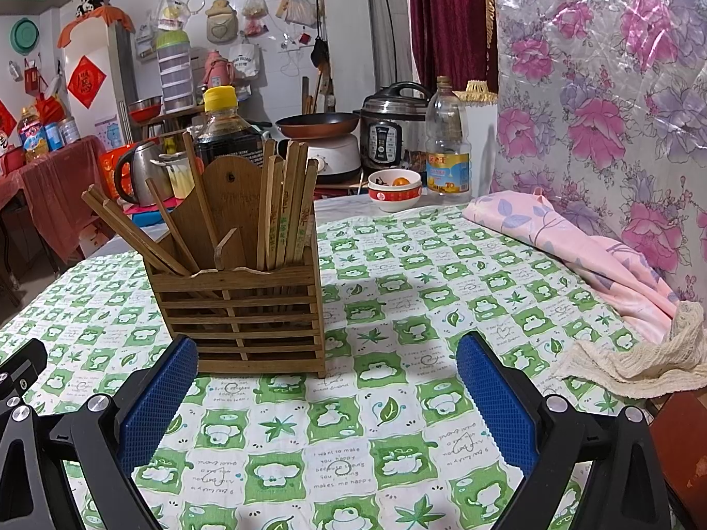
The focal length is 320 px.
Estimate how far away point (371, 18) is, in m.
1.771
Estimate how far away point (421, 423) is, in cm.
21.3
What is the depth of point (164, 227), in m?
0.786
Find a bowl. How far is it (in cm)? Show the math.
Pixel: (394, 199)
Edge pixels: (370, 195), (421, 184)
Apparent size = √((421 − 370)² + (195 − 184)²) = 52 px
True size ≈ 11.1 cm
Distance from the camera = focal length × true size / apparent size = 320 × 11.1 / 52 = 68.3 cm
